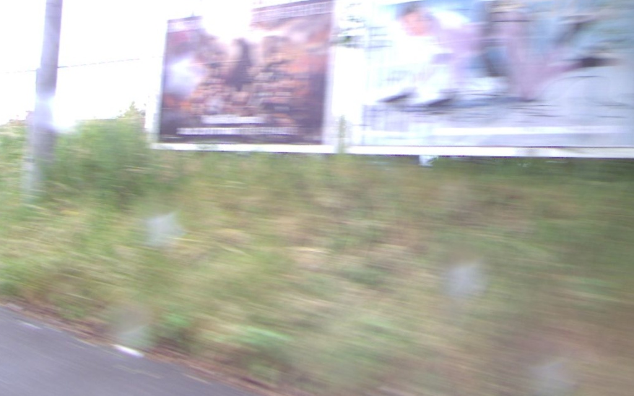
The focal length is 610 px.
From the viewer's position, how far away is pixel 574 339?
4599mm

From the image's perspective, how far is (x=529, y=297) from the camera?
469 cm

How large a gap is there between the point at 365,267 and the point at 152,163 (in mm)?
4993

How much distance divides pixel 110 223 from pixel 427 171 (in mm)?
3981

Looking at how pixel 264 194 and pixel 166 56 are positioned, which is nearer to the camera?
pixel 264 194

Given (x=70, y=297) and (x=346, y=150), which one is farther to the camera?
(x=346, y=150)

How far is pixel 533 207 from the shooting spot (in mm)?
6385

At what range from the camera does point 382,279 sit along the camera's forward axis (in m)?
5.82

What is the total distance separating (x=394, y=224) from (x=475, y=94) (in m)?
2.00

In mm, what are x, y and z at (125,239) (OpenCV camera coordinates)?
(-2067, 435, 6703)

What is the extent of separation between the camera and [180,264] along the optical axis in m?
6.35

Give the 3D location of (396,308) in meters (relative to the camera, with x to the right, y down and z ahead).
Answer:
(0.60, 0.79, 4.51)

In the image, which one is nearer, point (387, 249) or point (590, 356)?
point (590, 356)

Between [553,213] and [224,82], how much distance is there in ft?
19.3

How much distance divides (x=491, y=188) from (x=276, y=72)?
3808 millimetres

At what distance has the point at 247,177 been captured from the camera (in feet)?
28.0

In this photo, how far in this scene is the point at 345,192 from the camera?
759 centimetres

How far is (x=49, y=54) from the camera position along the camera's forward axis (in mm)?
8764

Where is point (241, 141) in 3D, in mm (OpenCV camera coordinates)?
(-1146, -819, 9370)

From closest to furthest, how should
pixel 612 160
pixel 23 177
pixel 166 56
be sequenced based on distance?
pixel 612 160
pixel 23 177
pixel 166 56

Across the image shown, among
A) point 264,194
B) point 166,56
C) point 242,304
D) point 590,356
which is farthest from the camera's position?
point 166,56

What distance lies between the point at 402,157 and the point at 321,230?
1896 mm

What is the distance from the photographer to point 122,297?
19.9ft
